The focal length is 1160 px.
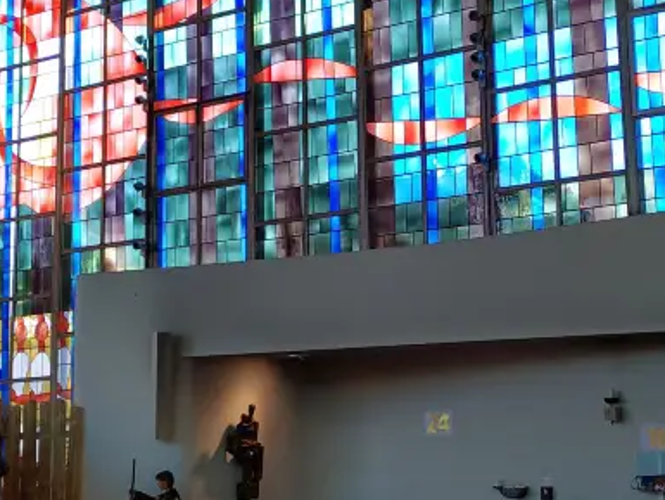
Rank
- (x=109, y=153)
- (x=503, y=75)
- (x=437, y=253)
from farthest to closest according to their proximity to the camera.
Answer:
(x=109, y=153), (x=503, y=75), (x=437, y=253)

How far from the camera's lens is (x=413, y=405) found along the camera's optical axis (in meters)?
11.5

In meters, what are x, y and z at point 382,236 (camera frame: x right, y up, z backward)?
(0.57, 0.16, -13.11)

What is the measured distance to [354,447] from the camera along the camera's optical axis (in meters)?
11.8

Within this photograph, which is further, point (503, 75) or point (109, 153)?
point (109, 153)

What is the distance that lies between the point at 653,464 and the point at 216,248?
617 cm

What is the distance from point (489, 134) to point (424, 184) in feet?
3.06

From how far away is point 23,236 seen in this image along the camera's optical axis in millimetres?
15971

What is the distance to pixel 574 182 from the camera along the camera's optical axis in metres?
12.0

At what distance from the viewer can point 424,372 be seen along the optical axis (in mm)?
11472

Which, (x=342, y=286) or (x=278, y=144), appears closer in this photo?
(x=342, y=286)

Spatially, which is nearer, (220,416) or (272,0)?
(220,416)

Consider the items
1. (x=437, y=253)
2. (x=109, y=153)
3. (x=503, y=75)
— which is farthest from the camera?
(x=109, y=153)

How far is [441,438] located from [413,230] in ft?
8.51

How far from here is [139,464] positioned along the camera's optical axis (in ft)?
37.9

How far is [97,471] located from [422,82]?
5.37 metres

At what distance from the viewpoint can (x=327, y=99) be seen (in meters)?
13.7

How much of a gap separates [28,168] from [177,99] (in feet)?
8.34

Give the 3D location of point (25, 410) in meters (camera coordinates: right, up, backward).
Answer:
(-2.92, -1.53, -11.73)

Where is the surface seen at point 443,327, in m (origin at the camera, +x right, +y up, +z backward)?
(1.01, -0.71, -10.63)

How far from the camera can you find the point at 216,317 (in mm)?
11759

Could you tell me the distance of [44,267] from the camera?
51.3ft

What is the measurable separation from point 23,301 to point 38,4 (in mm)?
4104
